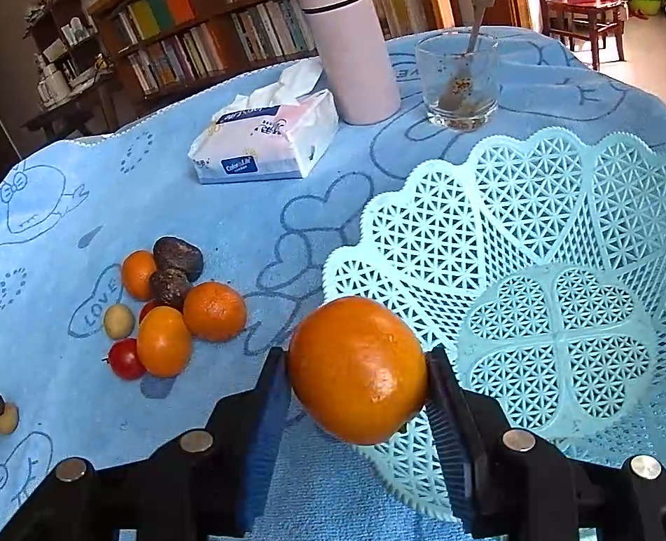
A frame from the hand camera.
Checking the tissue pack located at (264, 141) against the point at (425, 35), the farther from the camera turns out to be the point at (425, 35).
The z-distance from the camera to the spoon located at (456, 81) is 32cm.
The segment joining the pink flask located at (348, 46) and the tissue pack located at (264, 141) has a length of 12cm.
The point at (644, 110) is at a depth of 26cm.
Relative to the camera, the pink flask located at (348, 46) sits at a depth of 35cm.
In this photo, of the point at (17, 403) and the point at (651, 365), the one closer to the camera is the point at (651, 365).
